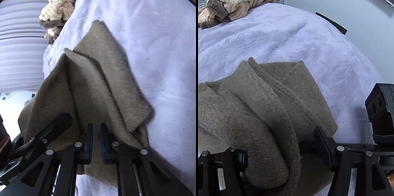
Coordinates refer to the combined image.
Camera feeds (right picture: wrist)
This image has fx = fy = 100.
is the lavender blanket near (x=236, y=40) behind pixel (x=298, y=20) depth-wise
nope
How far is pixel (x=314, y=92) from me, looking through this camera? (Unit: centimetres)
17.5
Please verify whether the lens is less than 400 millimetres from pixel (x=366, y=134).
yep
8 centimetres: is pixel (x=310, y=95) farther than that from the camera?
yep
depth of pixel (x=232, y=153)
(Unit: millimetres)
64
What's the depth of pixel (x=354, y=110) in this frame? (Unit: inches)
7.5
